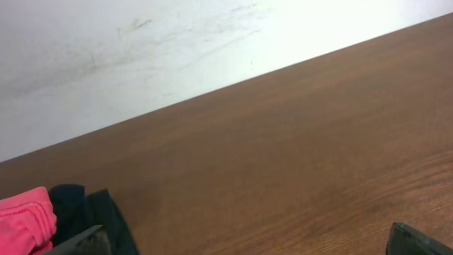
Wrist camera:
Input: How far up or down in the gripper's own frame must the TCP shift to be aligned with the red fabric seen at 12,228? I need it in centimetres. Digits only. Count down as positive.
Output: 10.5
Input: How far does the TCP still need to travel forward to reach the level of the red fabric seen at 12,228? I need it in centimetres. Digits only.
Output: 11.3
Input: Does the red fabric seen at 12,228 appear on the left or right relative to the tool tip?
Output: left
